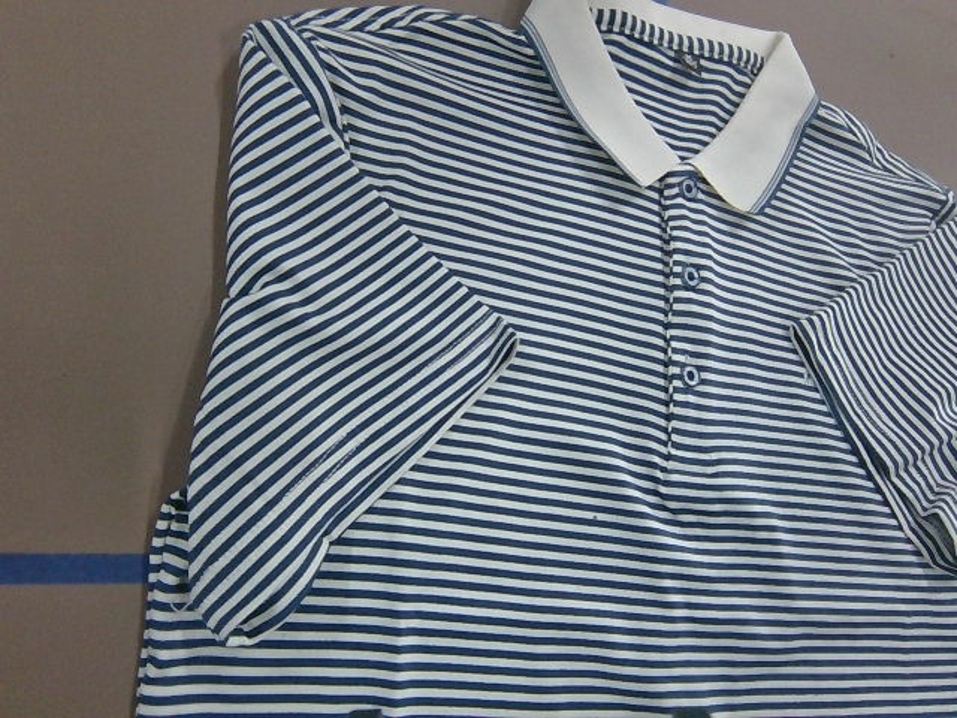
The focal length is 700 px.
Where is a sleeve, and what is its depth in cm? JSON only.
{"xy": [353, 350], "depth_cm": 27.8}
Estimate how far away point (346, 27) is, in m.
0.32
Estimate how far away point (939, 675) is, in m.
0.36
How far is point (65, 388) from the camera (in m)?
0.25
